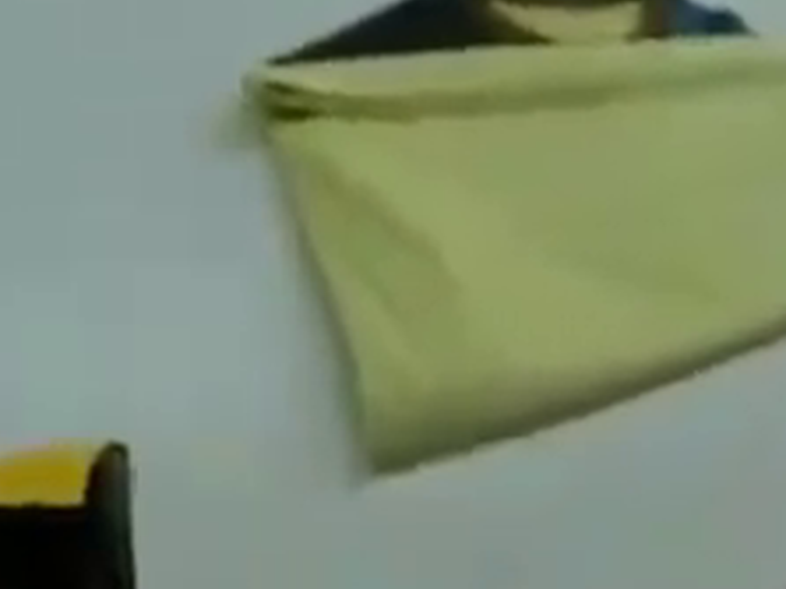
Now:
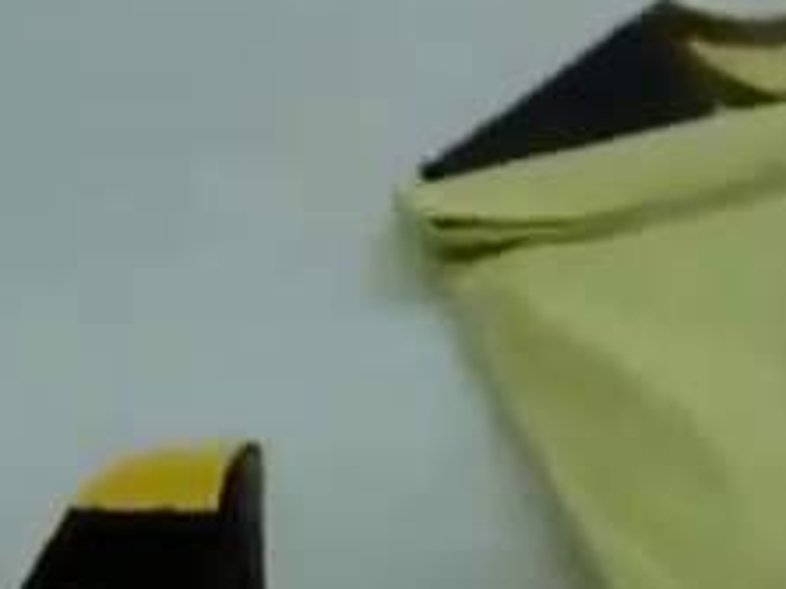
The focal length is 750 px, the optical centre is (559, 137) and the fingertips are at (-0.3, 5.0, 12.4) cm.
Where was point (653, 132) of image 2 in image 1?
[442, 52]
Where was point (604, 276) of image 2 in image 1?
[394, 151]
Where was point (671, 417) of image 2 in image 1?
[433, 262]
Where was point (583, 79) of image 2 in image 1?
[397, 16]
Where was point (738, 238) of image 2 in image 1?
[499, 133]
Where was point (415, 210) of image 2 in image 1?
[255, 80]
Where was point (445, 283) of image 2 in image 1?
[272, 134]
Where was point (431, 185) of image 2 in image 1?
[271, 68]
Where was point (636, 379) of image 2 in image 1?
[410, 230]
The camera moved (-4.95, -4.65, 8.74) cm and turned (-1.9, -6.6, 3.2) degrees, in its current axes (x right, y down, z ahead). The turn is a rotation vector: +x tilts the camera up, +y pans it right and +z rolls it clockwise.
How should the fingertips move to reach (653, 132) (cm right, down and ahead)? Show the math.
Same point in image 1: (442, 52)
Lens distortion: small
Corrected for the turn = (442, 52) rotated by (1.9, 6.6, -3.2) degrees = (524, 32)
Shift in x = 524 - 653 = -129 px
Pixels from centre = 524 - 559 = -35 px
Depth = (focal length × move right - pixels from centre × move ahead) / shift = (750 × (-4.95) - (-35) × 8.74) / (-129) = (-3712.5 - (-305.9)) / (-129) = -3406.6 / (-129) = 26.4 cm
Right of the camera = (x - centre x) × depth / focal length = (653 - 559) × 26.4 / 750 = 3.3 cm
Down from the camera = (y - centre y) × depth / focal length = (132 - 137) × 26.4 / 750 = -0.2 cm
Offset = (right, down, depth) - fingertips = (3.3, -0.2, 26.4) - (-0.3, 5.0, 12.4) = (3.6, -5.2, 14.0) cm
Would closing now pinch that exact spot? no
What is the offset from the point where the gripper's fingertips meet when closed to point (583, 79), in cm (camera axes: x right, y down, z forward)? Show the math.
Same point in image 1: (397, 16)
Lens distortion: small
Corrected for the turn = (397, 16) rotated by (1.9, 6.6, -3.2) degrees = (478, 0)
Shift in x = 478 - 583 = -105 px
Pixels from centre = 478 - 559 = -81 px
Depth = (focal length × move right - pixels from centre × move ahead) / shift = (750 × (-4.95) - (-81) × 8.74) / (-105) = (-3712.5 - (-707.94)) / (-105) = -3004.56 / (-105) = 28.6 cm
Right of the camera = (x - centre x) × depth / focal length = (583 - 559) × 28.6 / 750 = 0.9 cm
Down from the camera = (y - centre y) × depth / focal length = (79 - 137) × 28.6 / 750 = -2.2 cm
Offset = (right, down, depth) - fingertips = (0.9, -2.2, 28.6) - (-0.3, 5.0, 12.4) = (1.2, -7.2, 16.2) cm
Would closing now pinch that exact spot? no
